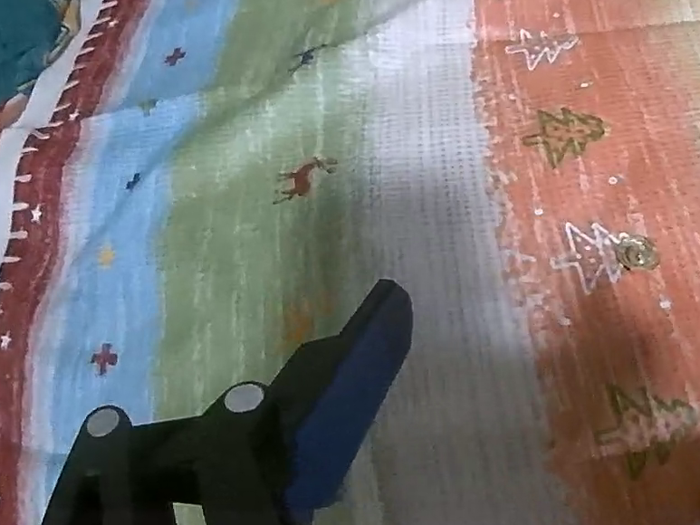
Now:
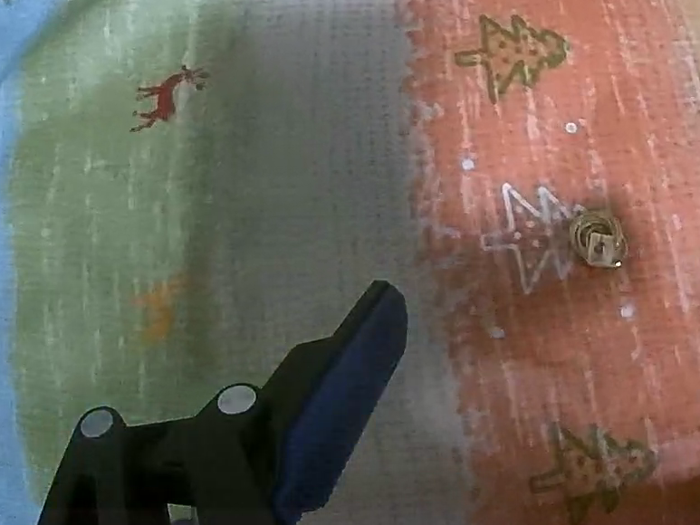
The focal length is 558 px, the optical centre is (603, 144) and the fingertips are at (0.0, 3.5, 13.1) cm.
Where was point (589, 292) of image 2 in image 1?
[634, 292]
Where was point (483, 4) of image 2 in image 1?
[538, 102]
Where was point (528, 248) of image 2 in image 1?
[586, 264]
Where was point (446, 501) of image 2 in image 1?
[527, 451]
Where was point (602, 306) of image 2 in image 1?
[645, 301]
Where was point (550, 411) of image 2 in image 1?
[608, 379]
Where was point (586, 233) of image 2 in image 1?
[629, 251]
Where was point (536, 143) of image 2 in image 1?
[587, 192]
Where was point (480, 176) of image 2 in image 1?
[547, 219]
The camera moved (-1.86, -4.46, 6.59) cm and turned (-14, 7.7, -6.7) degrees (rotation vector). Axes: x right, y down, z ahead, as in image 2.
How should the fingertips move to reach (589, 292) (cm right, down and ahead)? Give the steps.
Same point in image 1: (634, 292)
Lens distortion: small
With the camera's turn undone = (634, 292) rotated by (14, -7.7, 6.7) degrees = (550, 151)
Shift in y = 151 − 292 = -141 px
Pixels from centre = 151 − 144 = 7 px
Depth = (focal length × move down − pixels from centre × move ahead) / shift = (558 × (-4.46) − 7 × 6.59) / (-141) = (-2488.68 − 46.13) / (-141) = -2534.81 / (-141) = 18.0 cm
Right of the camera = (x − centre x) × depth / focal length = (589 − 603) × 18.0 / 558 = -0.5 cm
Down from the camera = (y − centre y) × depth / focal length = (292 − 144) × 18.0 / 558 = 4.8 cm
From the fingertips = (right, down, depth) − fingertips = (-0.5, 4.8, 18.0) − (0.0, 3.5, 13.1) = (-0.5, 1.3, 4.9) cm
Between the fingers? no
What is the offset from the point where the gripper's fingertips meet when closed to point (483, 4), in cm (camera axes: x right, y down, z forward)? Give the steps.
Same point in image 1: (538, 102)
Lens distortion: too large to triangulate
Estimated depth ≈ 21.4 cm
Right of the camera ≈ -4.8 cm
Down from the camera ≈ -5.6 cm
From the fingertips = (right, down, depth) − fingertips = (-4.8, -5.6, 21.4) − (0.0, 3.5, 13.1) = (-4.8, -9.1, 8.3) cm
Between the fingers? no
